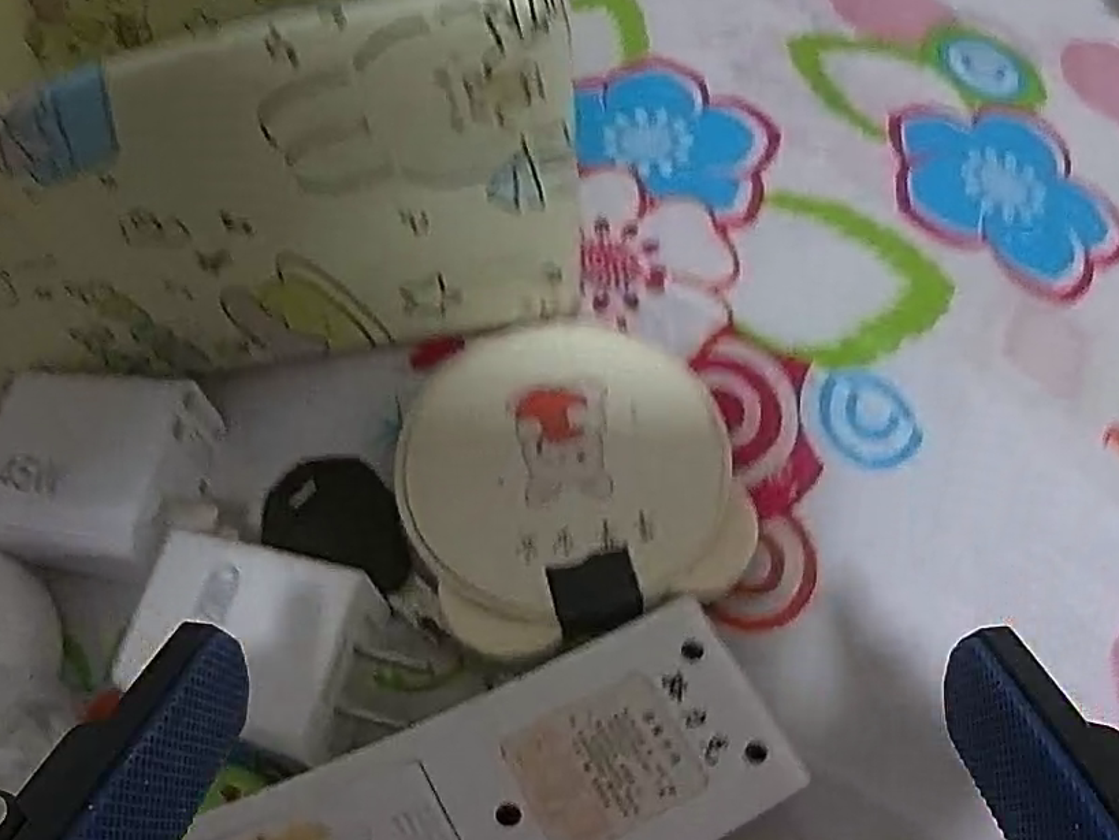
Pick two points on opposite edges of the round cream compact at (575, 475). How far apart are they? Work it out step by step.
Actual size ≈ 7.4 cm
Edges: (405, 535), (724, 423)
Apparent size = sqrt((724 - 405)^2 + (535 - 423)^2) = 338 px
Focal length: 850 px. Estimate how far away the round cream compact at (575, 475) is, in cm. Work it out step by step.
Depth = focal length * actual size / apparent size = 850 * 7.4 / 338 = 18.6 cm
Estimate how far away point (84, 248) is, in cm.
15.3
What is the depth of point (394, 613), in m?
0.171
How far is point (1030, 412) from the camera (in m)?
0.195
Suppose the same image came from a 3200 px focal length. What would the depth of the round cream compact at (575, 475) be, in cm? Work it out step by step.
Depth = focal length * actual size / apparent size = 3200 * 7.4 / 338 = 70.1 cm
